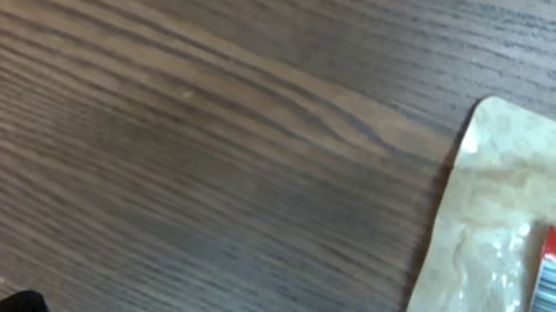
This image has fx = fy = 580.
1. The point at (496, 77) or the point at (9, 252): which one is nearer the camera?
the point at (496, 77)
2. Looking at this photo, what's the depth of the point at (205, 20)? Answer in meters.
0.204 metres
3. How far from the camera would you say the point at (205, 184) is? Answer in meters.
0.214 metres
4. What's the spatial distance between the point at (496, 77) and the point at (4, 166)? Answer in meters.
0.181 metres
